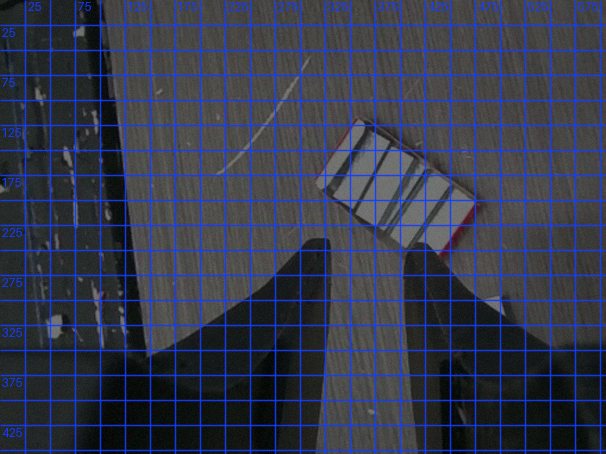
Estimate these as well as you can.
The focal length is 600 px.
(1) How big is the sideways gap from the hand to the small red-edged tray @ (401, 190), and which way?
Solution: Right by 0.015 m.
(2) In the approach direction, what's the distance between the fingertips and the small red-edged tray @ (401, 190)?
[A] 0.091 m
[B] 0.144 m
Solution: [A]
